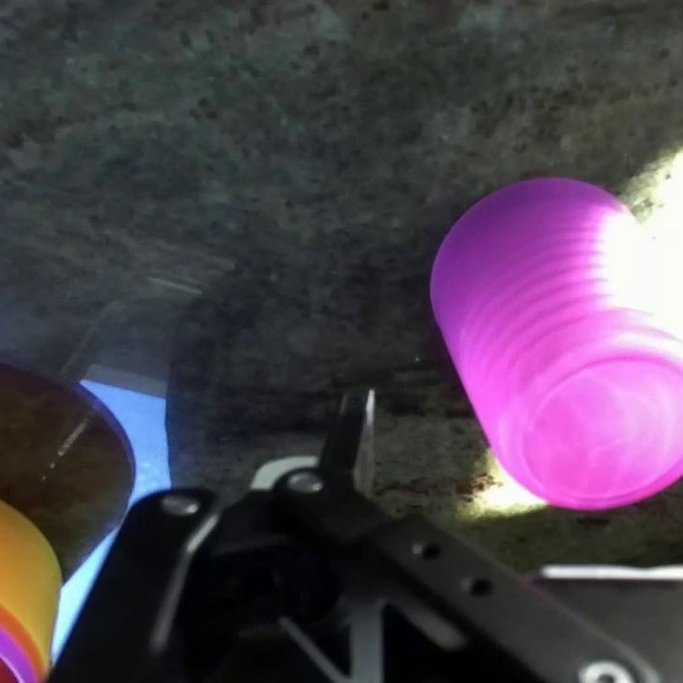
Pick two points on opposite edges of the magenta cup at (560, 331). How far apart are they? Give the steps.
True size ~ 10.2 cm
Edges: (494, 193), (642, 499)
Apparent size = sqrt((642 - 494)**2 + (499 - 193)**2) = 340 px
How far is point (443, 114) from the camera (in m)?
0.211
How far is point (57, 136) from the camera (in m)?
0.206
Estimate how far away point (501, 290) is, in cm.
18.6
